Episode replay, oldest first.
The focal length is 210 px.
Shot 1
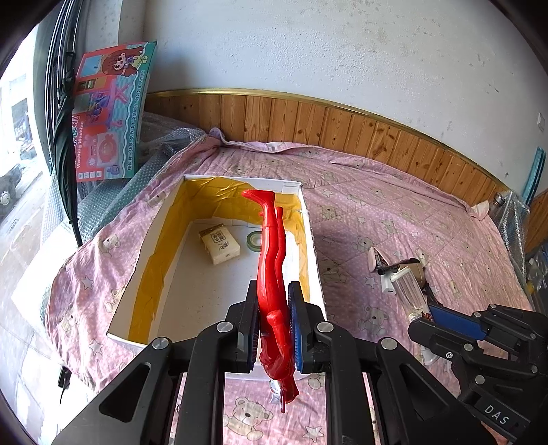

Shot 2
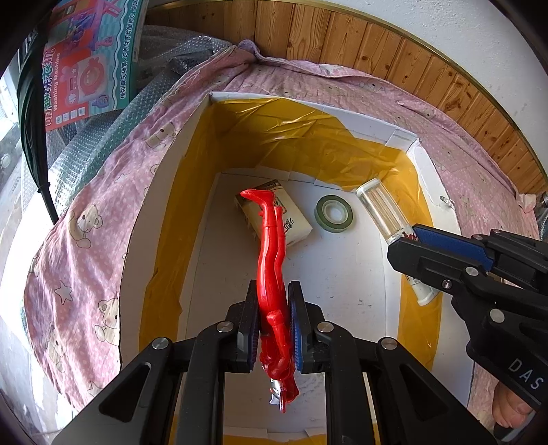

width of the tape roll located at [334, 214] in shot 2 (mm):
49
